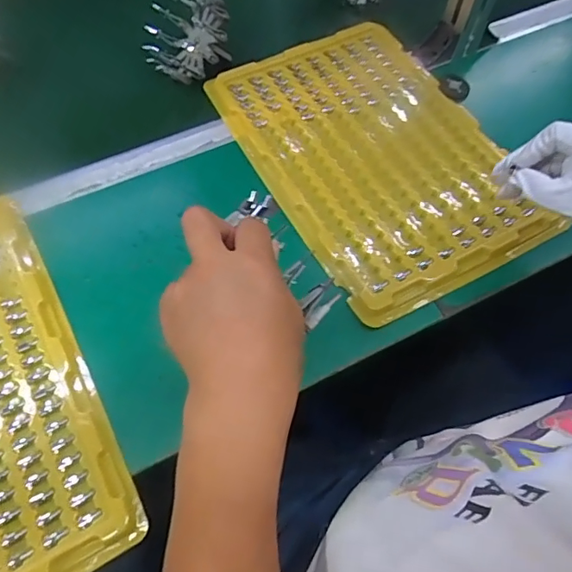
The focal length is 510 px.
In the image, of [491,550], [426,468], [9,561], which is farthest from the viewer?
[9,561]

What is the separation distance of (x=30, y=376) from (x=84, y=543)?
0.499ft

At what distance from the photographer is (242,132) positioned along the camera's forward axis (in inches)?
23.47

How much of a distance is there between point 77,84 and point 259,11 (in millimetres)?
299

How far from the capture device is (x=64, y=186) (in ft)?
1.85

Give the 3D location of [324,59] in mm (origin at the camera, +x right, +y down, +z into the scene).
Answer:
(51, -297, 667)

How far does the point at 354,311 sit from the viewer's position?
50.0cm

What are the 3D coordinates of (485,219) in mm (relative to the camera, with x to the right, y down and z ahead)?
(210, -70, 546)

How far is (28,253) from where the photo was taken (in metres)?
0.51

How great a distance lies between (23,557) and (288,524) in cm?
22.2

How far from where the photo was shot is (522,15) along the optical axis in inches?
28.55

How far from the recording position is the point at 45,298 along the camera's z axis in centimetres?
49.0

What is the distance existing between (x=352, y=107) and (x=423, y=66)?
0.12 meters

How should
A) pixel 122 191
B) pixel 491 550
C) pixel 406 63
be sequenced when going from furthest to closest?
1. pixel 406 63
2. pixel 122 191
3. pixel 491 550

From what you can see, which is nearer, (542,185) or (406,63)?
(542,185)

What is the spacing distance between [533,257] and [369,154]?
206 mm

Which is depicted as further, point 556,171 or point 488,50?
point 488,50

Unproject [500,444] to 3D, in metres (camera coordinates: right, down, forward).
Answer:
(0.129, 0.095, 0.313)

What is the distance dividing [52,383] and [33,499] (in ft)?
0.31

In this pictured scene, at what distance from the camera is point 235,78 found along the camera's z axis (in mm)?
635

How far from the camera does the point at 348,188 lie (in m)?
0.56

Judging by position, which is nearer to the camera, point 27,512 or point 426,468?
point 426,468

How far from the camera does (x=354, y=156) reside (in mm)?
590
